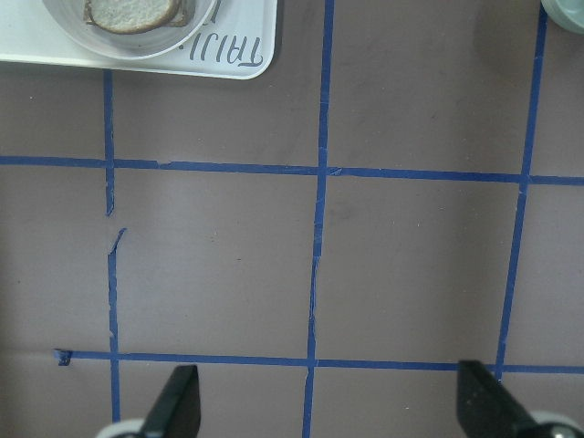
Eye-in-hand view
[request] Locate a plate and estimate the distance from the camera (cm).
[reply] (128, 37), 46.0 cm
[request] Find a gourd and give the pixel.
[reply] not visible
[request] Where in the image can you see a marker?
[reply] not in view
